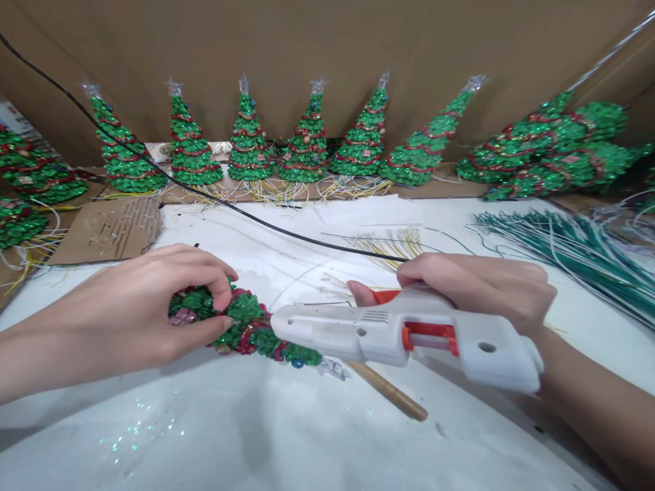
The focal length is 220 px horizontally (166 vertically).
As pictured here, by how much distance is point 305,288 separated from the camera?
0.258 meters

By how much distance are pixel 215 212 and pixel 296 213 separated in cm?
13.7

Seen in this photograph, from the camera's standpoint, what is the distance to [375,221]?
14.93 inches

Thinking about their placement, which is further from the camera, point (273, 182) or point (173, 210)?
point (273, 182)

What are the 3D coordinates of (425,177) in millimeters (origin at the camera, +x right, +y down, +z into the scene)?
(168, -166, 465)

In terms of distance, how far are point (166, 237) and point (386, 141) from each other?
0.493 meters

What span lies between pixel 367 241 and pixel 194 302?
0.838 feet

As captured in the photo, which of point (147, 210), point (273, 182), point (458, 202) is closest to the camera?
point (147, 210)

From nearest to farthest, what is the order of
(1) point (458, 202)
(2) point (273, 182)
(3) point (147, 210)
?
(3) point (147, 210)
(2) point (273, 182)
(1) point (458, 202)

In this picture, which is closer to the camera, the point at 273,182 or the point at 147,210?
the point at 147,210

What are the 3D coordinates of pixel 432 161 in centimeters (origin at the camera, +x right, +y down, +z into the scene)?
(17.1, -19.4, 44.5)

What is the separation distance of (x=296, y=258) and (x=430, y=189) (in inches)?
13.21

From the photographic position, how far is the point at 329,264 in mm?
294

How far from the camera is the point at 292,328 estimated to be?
12.6 cm

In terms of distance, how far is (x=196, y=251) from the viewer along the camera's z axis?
146mm

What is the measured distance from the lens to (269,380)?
0.180 metres

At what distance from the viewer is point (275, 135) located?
0.424 metres

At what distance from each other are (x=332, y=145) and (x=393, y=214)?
0.902 ft

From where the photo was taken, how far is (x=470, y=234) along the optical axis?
0.393m

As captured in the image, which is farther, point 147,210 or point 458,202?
point 458,202

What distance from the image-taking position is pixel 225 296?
0.144 m

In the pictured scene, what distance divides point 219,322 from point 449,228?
1.230 ft

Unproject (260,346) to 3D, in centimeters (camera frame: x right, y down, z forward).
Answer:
(-5.4, 10.9, 16.6)
